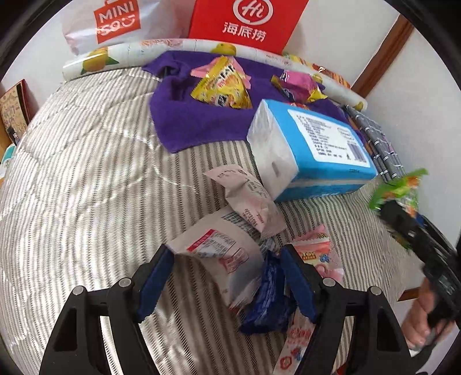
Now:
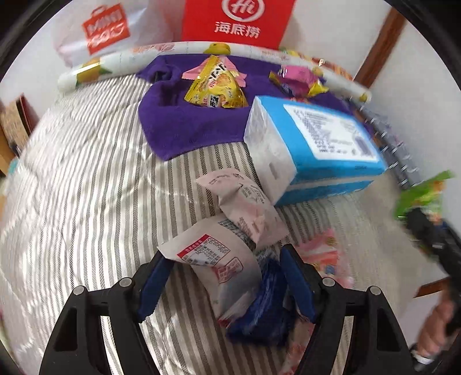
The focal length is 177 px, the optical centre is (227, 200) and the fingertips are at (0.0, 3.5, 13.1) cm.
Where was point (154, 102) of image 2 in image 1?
[166, 97]
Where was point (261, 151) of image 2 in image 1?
[265, 151]
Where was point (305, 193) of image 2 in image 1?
[304, 190]
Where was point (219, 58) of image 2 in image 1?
[228, 59]
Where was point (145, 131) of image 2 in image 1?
[155, 123]
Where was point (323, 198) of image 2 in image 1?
[317, 197]
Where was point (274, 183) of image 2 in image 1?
[275, 181]
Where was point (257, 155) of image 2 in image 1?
[261, 154]
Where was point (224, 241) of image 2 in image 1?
[230, 234]
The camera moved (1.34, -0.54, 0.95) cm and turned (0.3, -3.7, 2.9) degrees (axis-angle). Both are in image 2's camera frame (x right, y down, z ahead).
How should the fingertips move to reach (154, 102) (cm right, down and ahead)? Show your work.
In image 1: (166, 97)
Lens distortion: large, but it mostly cancels out here
Without the rotation = (166, 97) rotated by (-0.3, 3.7, -2.9) degrees = (174, 103)
Disparity in x = 174 - 154 = 20 px
Pixels from centre = 174 - 227 = -53 px
Depth = (focal length * move right - pixels from centre * move ahead) / disparity = (177 * 1.34 - (-53) * 0.95) / 20 = (237.18 - (-50.35)) / 20 = 287.53 / 20 = 14.4 cm
Right of the camera ≈ -7.1 cm
Down from the camera ≈ -9.6 cm
From the fingertips = (right, down, depth) - fingertips = (-7.1, -9.6, 14.4) - (0.0, 3.5, 13.1) = (-7.1, -13.1, 1.3) cm
Between the fingers? no
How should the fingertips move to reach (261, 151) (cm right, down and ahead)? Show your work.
In image 1: (265, 151)
Lens distortion: too large to triangulate
Estimated depth ≈ 14.9 cm
Right of the camera ≈ 3.0 cm
Down from the camera ≈ -4.3 cm
From the fingertips = (right, down, depth) - fingertips = (3.0, -4.3, 14.9) - (0.0, 3.5, 13.1) = (3.0, -7.8, 1.8) cm
Between the fingers? no
